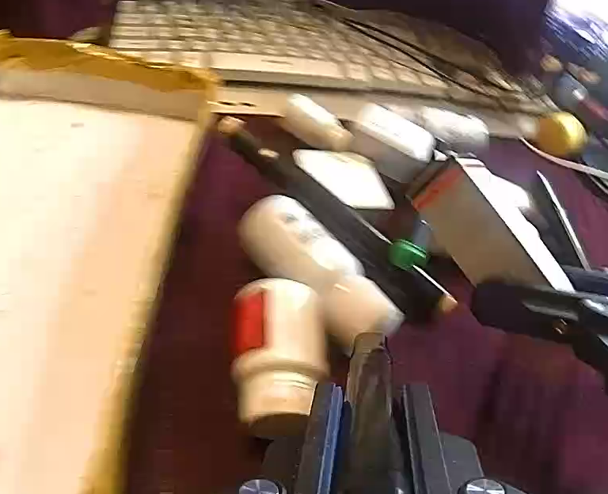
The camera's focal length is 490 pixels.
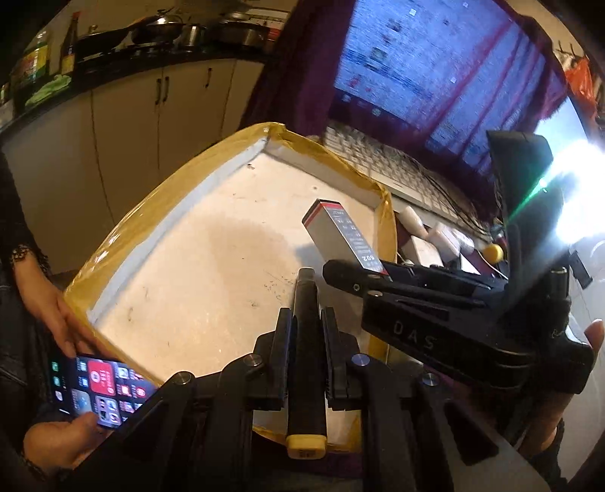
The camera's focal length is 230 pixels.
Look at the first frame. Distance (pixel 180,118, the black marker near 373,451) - 27 centimetres
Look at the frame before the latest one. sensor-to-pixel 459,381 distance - 21 centimetres
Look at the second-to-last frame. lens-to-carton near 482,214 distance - 17 centimetres
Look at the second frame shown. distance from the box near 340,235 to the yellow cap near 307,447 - 13 centimetres
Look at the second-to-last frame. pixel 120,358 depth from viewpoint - 18 centimetres
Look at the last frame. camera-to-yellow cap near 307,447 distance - 5 centimetres
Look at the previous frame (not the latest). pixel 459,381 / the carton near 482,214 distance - 9 centimetres
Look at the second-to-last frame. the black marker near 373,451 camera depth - 9 centimetres
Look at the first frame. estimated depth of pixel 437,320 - 24 centimetres
